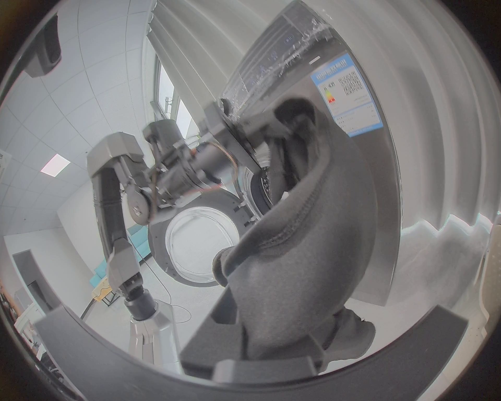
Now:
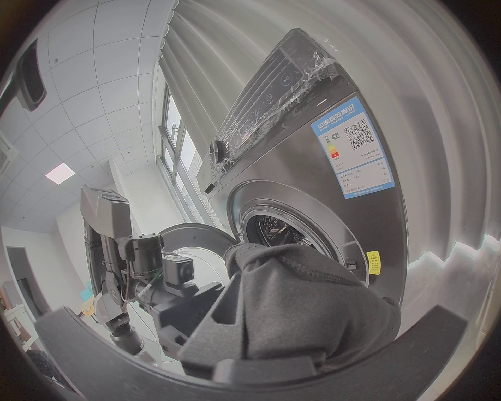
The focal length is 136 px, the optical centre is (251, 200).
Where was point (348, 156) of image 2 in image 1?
[342, 101]
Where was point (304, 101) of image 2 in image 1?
[304, 58]
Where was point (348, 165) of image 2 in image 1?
[343, 109]
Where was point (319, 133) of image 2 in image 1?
[317, 83]
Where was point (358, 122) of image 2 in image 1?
[349, 73]
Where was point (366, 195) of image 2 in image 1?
[359, 135]
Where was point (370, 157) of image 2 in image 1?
[361, 101]
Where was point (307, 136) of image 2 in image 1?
[307, 85]
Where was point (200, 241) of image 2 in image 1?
[206, 201]
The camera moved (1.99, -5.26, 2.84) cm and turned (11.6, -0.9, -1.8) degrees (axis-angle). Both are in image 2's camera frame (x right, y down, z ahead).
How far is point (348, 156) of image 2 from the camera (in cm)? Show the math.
In image 1: (342, 101)
Lens distortion: too large to triangulate
Estimated depth ≈ 13.7 cm
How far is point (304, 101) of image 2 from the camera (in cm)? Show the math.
In image 1: (304, 58)
Lens distortion: too large to triangulate
Estimated depth ≈ 14.0 cm
